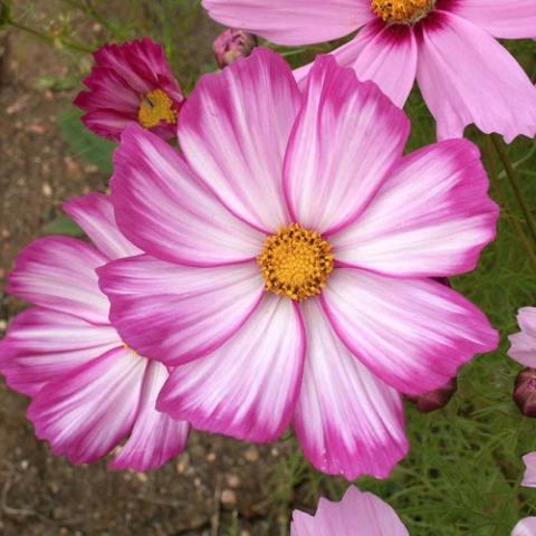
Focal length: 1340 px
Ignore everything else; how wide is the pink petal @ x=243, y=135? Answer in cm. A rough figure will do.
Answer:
2 centimetres
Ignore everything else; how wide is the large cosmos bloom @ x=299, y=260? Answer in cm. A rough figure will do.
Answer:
8 centimetres
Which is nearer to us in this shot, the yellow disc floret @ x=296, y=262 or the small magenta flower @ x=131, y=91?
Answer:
the yellow disc floret
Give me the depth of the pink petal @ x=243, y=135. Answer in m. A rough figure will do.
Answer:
0.26 metres
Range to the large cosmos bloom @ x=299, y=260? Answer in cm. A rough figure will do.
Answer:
26 centimetres
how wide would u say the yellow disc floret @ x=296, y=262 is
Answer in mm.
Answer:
14 millimetres
